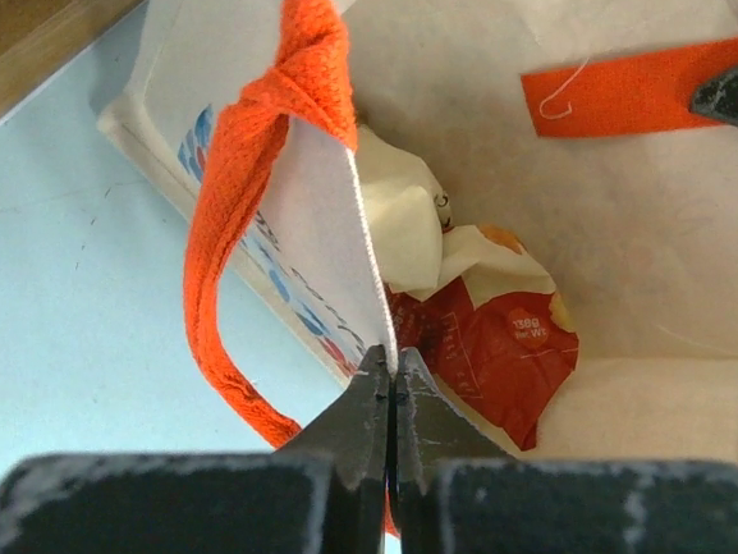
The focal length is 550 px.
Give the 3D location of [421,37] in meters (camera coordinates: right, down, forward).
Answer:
(0.031, -0.139, 0.321)

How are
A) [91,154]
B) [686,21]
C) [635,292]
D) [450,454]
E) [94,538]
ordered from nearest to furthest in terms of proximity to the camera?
[94,538] → [450,454] → [686,21] → [635,292] → [91,154]

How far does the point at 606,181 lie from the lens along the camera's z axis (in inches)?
11.63

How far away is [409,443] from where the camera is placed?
0.083 metres

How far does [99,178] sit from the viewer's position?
0.337 m

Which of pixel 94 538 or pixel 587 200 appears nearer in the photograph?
pixel 94 538

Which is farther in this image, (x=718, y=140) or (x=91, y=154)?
(x=91, y=154)

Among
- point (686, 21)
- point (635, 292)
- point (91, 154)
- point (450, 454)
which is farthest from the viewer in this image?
point (91, 154)

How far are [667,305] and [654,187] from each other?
6.4 cm

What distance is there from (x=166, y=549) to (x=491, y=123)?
32.8 cm

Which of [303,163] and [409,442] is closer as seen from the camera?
[409,442]

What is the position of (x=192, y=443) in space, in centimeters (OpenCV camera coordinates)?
(-10.7, 10.2, 34.0)

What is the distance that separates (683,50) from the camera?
0.248 metres

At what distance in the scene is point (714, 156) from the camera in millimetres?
253

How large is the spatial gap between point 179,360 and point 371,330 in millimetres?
235

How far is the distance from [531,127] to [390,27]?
0.102 metres

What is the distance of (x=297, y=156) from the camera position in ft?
0.456

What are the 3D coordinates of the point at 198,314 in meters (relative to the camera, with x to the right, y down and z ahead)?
(-0.049, 0.011, 0.161)

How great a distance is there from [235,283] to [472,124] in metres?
0.179

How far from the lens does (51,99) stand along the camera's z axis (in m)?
0.333

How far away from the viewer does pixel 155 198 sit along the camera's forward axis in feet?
1.140

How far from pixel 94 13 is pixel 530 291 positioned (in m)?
0.305

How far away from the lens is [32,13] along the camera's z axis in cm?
32.5
